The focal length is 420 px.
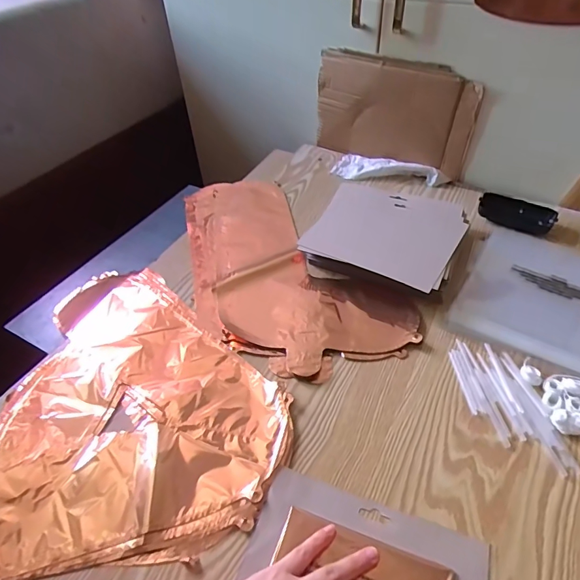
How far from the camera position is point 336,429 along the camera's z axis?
0.44 meters

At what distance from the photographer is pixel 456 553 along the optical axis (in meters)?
0.36

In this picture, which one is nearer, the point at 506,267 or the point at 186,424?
the point at 186,424

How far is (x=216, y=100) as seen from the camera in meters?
1.13

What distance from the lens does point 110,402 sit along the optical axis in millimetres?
474

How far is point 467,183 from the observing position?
29.91 inches

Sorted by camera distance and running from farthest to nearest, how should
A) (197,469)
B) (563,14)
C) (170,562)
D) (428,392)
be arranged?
(563,14)
(428,392)
(197,469)
(170,562)

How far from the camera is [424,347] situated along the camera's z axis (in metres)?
0.51

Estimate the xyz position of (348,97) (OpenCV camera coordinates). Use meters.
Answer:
(0.107, -0.352, 0.774)

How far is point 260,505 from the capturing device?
390 mm

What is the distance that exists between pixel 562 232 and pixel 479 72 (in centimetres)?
27.8

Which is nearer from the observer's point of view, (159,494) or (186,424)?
(159,494)

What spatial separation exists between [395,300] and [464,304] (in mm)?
88

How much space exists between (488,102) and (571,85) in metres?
0.11

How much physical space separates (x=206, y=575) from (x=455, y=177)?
0.71 metres

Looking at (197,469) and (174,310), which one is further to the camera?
(174,310)

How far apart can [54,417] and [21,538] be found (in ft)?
0.39

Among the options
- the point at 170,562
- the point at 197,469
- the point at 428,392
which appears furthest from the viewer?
the point at 428,392

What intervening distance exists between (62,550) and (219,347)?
24.5 cm

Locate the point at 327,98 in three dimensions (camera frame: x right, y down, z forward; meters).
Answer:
(0.070, -0.359, 0.792)

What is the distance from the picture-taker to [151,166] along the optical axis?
139.3 cm

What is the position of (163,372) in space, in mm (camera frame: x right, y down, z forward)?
(-149, 97, 498)

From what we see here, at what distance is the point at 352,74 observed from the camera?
2.443 feet
